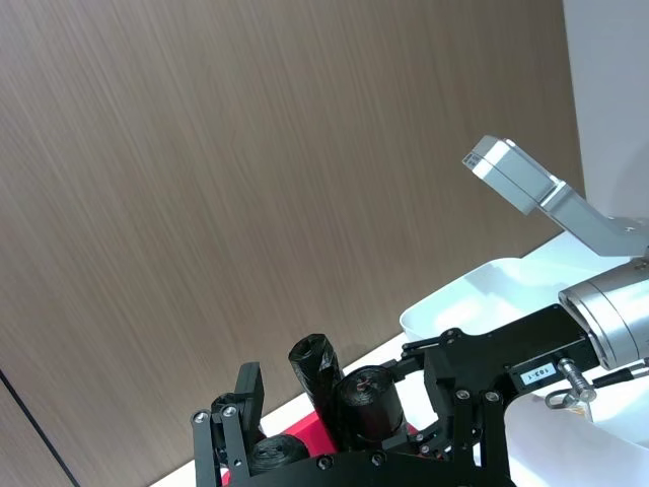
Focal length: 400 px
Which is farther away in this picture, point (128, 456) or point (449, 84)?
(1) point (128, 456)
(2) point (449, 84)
2
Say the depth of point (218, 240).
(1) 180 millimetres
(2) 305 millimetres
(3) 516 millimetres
3
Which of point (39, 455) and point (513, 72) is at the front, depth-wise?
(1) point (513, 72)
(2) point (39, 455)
2
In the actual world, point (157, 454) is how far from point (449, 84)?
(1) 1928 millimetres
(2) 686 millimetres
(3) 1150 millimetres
2
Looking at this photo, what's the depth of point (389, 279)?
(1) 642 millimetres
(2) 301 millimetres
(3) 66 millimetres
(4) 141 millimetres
1
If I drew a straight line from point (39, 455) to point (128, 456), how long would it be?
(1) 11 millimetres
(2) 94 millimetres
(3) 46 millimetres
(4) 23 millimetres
2
